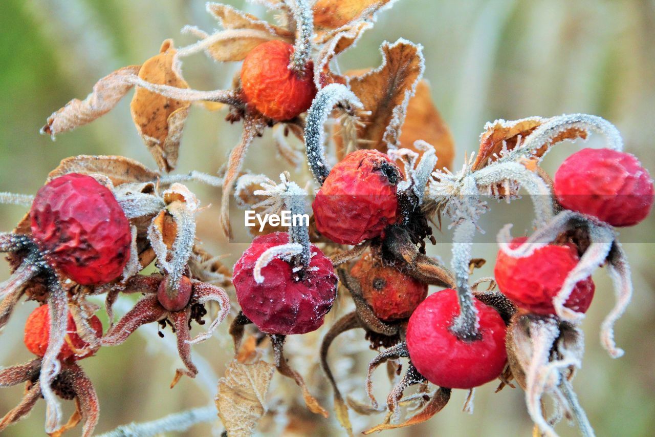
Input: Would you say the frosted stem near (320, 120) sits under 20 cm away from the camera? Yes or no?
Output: yes
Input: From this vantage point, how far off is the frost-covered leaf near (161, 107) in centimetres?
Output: Its depth is about 13.8 cm.
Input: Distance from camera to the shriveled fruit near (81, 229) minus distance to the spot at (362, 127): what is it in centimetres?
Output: Depth difference is -2.9 cm.
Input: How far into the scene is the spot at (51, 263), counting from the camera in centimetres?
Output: 11.3 cm from the camera.
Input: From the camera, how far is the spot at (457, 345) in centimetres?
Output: The depth is 11.4 cm.
